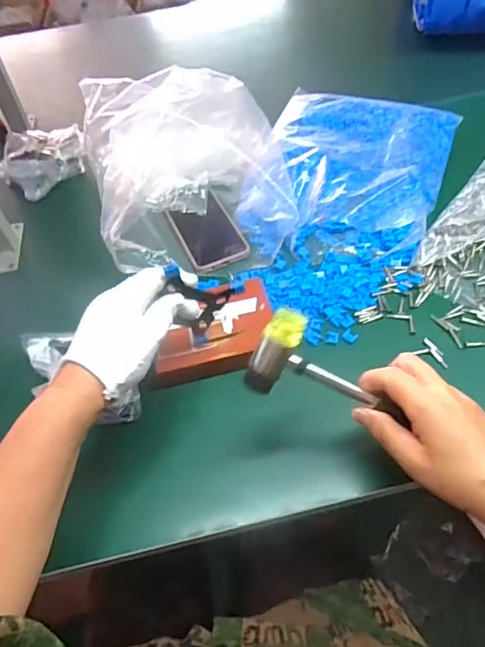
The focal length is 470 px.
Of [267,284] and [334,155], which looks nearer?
[267,284]

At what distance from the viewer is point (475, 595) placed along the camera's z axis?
40.99 inches

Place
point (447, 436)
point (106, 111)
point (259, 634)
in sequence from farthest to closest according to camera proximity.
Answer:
point (106, 111) → point (259, 634) → point (447, 436)

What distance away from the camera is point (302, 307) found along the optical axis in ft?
1.857

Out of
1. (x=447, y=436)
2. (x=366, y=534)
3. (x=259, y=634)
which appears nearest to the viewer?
(x=447, y=436)

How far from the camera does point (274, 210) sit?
0.637m

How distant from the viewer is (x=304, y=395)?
504 millimetres

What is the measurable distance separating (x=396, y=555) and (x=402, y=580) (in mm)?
51

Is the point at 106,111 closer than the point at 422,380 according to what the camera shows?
No

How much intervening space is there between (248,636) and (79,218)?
65.1cm

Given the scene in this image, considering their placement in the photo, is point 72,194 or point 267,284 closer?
point 267,284

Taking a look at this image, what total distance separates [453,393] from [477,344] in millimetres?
176

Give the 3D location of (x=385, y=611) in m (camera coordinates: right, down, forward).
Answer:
(0.157, 0.317, 0.518)

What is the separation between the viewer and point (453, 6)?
3.048 ft

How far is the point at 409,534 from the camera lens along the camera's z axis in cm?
110.0

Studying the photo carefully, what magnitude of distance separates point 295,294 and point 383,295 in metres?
0.105

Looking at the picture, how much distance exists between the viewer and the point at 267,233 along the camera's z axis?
0.644 m

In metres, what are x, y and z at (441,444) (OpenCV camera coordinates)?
(0.148, 0.090, 0.349)

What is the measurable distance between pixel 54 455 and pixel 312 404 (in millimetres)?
261

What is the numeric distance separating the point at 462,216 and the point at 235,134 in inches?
14.78

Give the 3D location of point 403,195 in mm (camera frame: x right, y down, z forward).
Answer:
(222, -176, 647)

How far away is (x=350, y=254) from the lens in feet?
2.011

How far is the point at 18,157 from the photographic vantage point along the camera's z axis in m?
0.738
